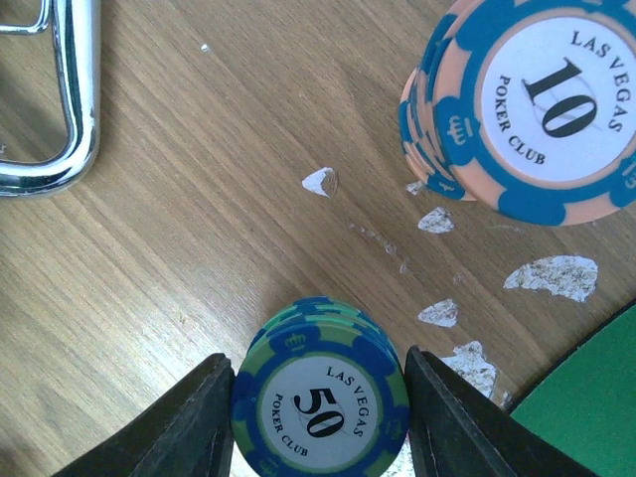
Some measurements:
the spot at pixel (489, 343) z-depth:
115 millimeters.
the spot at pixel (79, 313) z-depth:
116 millimeters.
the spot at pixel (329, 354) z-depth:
82 millimeters.
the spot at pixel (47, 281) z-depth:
116 millimeters.
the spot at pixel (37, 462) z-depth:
120 millimeters.
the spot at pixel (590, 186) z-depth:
62 millimeters.
